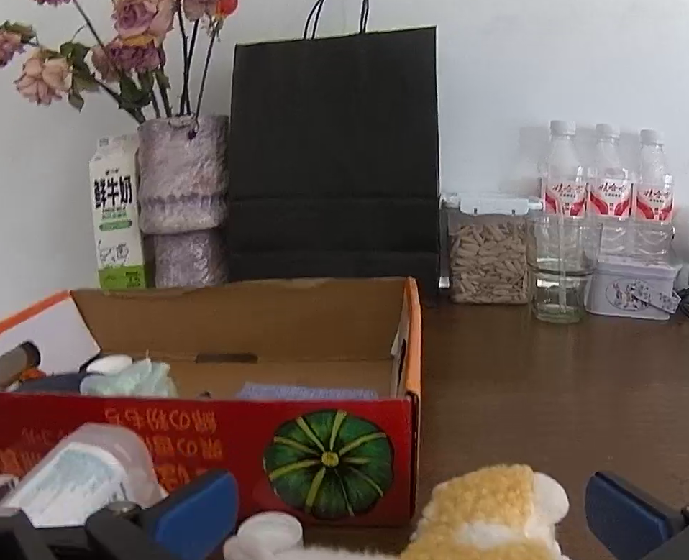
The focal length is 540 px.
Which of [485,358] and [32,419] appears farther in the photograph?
[485,358]

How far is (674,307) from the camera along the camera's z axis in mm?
530

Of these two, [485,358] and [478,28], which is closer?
[485,358]

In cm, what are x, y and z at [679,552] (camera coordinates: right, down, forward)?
(5.0, 4.0, 6.1)

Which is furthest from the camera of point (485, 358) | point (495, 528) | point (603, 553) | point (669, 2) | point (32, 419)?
point (669, 2)

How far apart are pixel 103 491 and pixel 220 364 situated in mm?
284

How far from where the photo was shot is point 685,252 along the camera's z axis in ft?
1.963

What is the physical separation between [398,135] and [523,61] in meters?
0.226

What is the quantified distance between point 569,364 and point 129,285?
58.6cm

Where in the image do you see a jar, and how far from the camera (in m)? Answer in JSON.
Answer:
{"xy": [488, 259], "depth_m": 0.606}

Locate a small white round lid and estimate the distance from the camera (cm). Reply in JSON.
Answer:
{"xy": [268, 536], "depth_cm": 21.8}

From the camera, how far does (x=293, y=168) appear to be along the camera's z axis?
0.632 m

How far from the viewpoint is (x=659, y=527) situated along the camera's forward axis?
0.079 meters

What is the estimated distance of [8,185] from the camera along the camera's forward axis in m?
0.848

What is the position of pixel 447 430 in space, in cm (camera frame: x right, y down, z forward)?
(6.6, 9.7, 33.2)

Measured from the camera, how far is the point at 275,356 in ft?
1.530

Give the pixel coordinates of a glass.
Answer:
(559, 274)

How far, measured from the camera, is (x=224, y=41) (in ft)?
2.356

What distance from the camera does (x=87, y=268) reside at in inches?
33.26

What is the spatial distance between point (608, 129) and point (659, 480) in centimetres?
50.9
